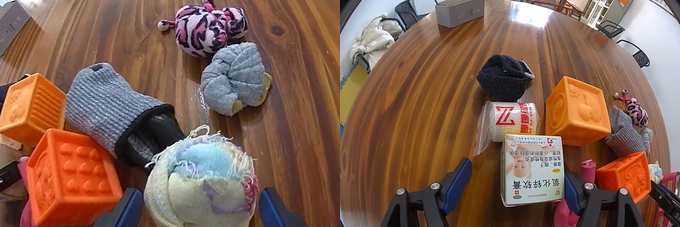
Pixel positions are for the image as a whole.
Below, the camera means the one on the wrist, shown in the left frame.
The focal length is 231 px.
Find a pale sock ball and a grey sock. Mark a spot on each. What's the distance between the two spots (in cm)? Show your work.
Pale sock ball: at (203, 195), depth ≈ 10.6 cm
Grey sock: at (109, 109), depth ≈ 14.2 cm
Gap across the image ≈ 7.6 cm
Depth gap = 14.2 - 10.6 = 3.6 cm
Distance = √(gap across the image² + depth gap²) = √(7.6² + 3.6²) = 8.4 cm
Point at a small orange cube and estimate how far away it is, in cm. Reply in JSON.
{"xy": [73, 177], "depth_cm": 12.6}
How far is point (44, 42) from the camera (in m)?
0.283
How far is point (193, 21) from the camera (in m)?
0.168
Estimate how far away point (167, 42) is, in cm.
22.0
